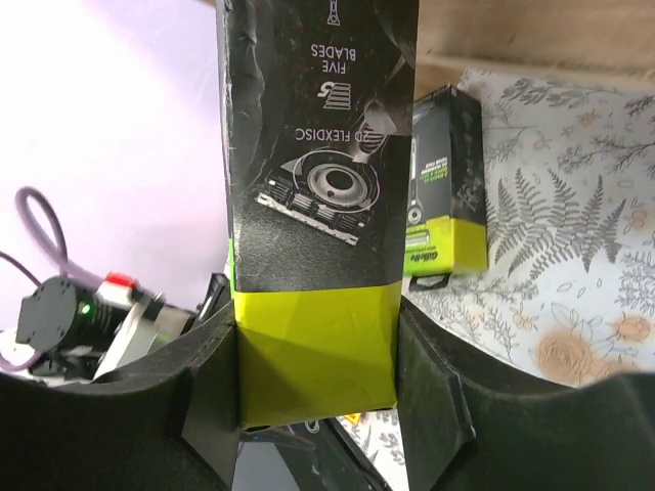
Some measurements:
Is it the case that pixel <155, 363> is closer to the camera than pixel <575, 33>? Yes or no? -> yes
Is it the case that pixel <136, 47> is closer to the camera than pixel <434, 162>? Yes or no? -> no
Is it the case that pixel <323, 61> is closer to the camera than pixel <629, 138>? Yes or no? -> yes
Give me the depth of pixel <113, 240>. Report lengths in m. -> about 0.841 m
Tell me the distance between pixel <113, 240> and pixel <629, 138>. Report lengths in m. -> about 0.872 m
